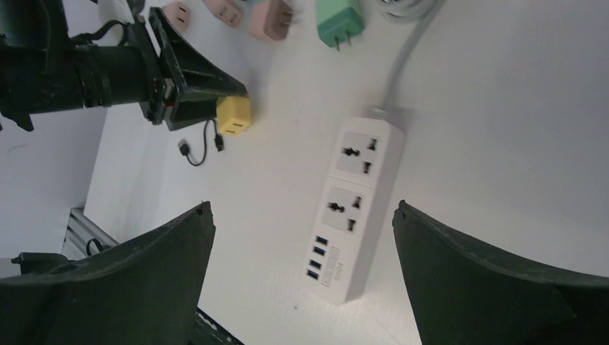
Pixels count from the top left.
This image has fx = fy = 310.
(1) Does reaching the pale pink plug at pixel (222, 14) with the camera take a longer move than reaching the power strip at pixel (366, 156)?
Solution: yes
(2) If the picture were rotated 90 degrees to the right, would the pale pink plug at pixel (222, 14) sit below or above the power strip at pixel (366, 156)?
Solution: above
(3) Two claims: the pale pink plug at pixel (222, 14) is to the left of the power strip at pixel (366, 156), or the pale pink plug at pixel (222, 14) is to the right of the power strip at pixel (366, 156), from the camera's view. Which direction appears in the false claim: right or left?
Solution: right
